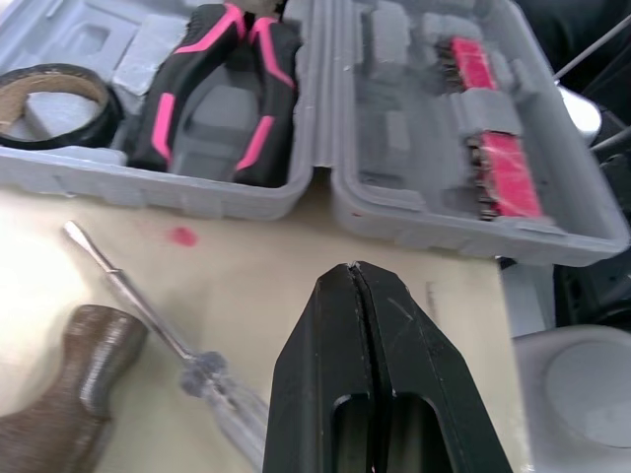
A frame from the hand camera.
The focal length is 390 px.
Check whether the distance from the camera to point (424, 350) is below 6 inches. yes
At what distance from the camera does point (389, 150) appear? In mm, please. 161
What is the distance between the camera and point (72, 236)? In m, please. 0.130
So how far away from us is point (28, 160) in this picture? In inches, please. 4.8
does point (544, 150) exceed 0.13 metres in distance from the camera yes
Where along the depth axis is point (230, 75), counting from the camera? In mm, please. 171
